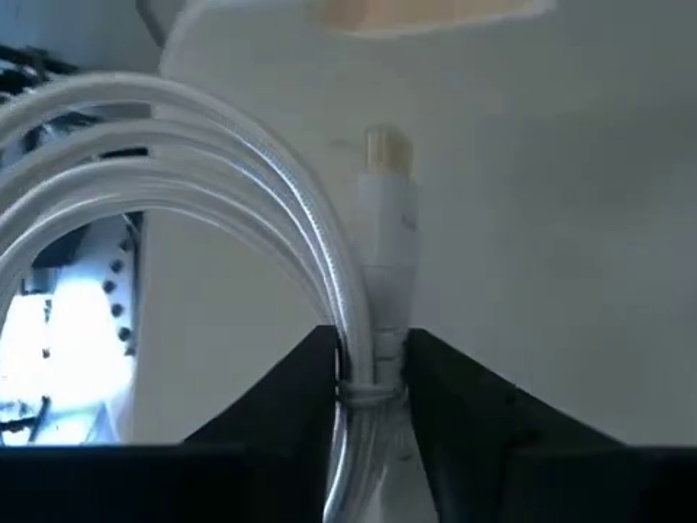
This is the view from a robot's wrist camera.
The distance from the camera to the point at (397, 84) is 17.3 centimetres.
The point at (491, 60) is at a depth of 15.3 centimetres.
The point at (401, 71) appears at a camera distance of 17.4 centimetres.
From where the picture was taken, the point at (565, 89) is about 13.7 centimetres away.
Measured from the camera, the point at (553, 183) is 13.8 centimetres away.
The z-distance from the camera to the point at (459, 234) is 15.4 centimetres.
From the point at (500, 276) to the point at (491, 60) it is 6.9 centimetres.
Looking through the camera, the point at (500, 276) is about 14.6 centimetres away.
